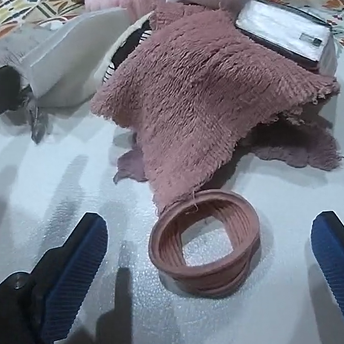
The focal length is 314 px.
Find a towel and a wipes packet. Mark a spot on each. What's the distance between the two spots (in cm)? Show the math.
Towel: pixel (204, 90), depth ≈ 14.2 cm
Wipes packet: pixel (285, 32), depth ≈ 15.1 cm
Gap across the image ≈ 5.2 cm
Depth gap = 15.1 − 14.2 = 0.9 cm
Total distance = √(gap across the image² + depth gap²) = √(5.2² + 0.9²) = 5.3 cm
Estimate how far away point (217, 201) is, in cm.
13.6
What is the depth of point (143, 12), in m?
0.21
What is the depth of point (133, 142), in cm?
18.0
